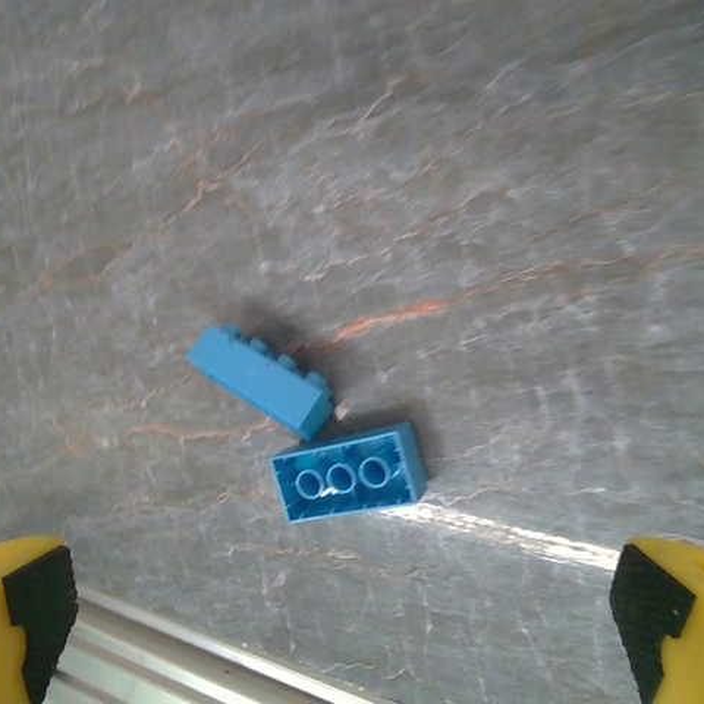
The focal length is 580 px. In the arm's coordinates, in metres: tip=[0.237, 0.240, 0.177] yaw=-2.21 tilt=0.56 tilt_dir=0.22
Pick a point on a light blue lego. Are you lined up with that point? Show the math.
Light blue lego: pixel (238, 363)
Spot straight below the gripper: (508, 397)
Error right in the image ~ -0.111 m
Error up in the image ~ 0.012 m
Image right, in the arm's axes = (cos(yaw), sin(yaw)) = (cos(-2.21), sin(-2.21)) = (-0.597, -0.803)
Image up, in the arm's axes = (-sin(yaw), cos(yaw)) = (0.803, -0.597)
Move = error right * image right + error up * image up = -0.111 * (-0.597, -0.803) + 0.012 * (0.803, -0.597) = (0.076, 0.082) m
New position = tip + move = (0.237, 0.240) + (0.076, 0.082) = (0.313, 0.322) m
Distance to move = sqrt(0.076**2 + 0.082**2) = 0.112 m
Lined up (within 0.02 m)? 0.112 >= 0.02, so no
